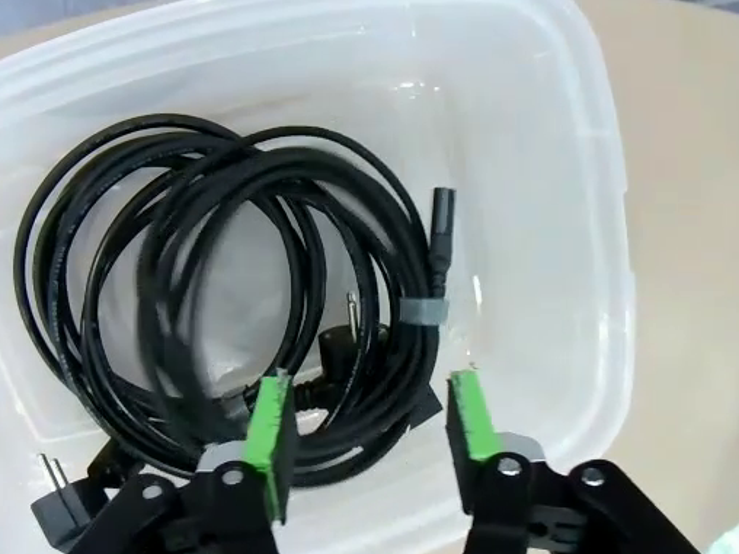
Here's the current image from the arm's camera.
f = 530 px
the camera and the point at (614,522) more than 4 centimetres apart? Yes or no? Yes.
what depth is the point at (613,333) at 21 centimetres.
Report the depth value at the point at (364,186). 23 centimetres.
